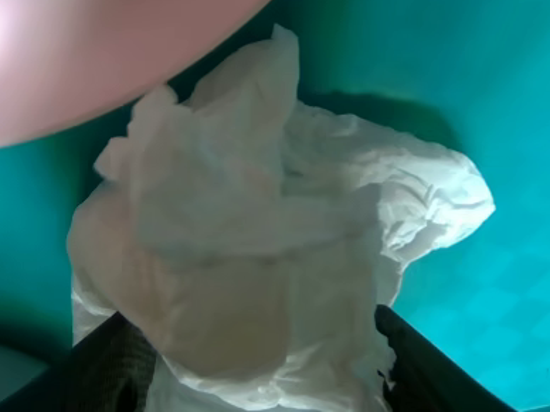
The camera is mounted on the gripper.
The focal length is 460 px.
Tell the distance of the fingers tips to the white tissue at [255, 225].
My estimate: 3.0 centimeters.
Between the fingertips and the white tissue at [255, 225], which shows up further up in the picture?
The white tissue at [255, 225] is further up in the picture.
